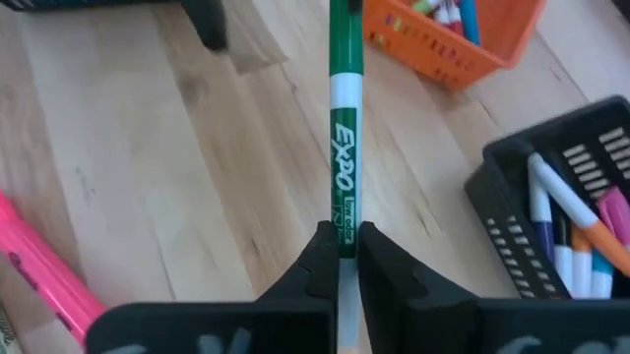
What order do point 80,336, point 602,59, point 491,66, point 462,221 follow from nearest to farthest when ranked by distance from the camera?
point 80,336
point 491,66
point 462,221
point 602,59

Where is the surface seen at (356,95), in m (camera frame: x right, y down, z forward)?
(0.012, -0.025, 0.093)

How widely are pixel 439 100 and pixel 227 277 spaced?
20.1 centimetres

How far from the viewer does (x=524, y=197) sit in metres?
0.227

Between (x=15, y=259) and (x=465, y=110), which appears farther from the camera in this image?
(x=465, y=110)

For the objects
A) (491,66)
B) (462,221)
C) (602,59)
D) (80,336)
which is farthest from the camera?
(602,59)

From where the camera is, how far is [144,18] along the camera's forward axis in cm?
24.2

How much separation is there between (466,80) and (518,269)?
0.133m

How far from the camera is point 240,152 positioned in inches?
8.61

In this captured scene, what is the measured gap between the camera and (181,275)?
192 millimetres

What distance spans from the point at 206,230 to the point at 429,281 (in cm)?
16.5

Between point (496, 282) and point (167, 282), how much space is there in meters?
0.211

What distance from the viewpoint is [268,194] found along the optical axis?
0.212m

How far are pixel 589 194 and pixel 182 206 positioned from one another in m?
0.282

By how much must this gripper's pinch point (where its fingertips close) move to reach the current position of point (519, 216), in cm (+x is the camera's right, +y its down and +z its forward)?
(10.2, 0.2, 6.7)

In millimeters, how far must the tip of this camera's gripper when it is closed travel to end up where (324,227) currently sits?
14

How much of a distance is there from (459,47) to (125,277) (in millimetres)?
249

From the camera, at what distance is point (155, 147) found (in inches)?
8.39

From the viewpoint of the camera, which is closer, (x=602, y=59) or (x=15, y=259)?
(x=15, y=259)

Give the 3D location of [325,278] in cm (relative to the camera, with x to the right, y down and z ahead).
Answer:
(0.2, 2.1, 6.7)

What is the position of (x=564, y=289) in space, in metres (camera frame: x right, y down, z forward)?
(0.128, 0.057, 0.163)

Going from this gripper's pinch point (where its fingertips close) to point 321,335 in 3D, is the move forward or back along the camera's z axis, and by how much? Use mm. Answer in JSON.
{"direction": "back", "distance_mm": 73}

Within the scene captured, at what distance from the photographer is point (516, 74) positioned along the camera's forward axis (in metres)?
0.266

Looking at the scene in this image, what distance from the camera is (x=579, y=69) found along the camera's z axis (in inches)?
10.82

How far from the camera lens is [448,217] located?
8.73 inches

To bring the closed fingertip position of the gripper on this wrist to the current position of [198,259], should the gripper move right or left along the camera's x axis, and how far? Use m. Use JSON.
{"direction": "left", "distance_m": 0.083}
